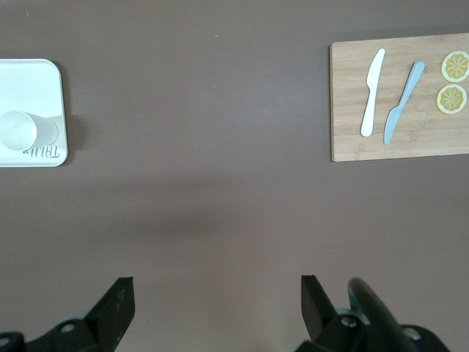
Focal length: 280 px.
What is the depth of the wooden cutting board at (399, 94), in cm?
56.9
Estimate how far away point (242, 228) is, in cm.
63.1
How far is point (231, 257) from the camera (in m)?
0.64
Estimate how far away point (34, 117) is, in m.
0.54
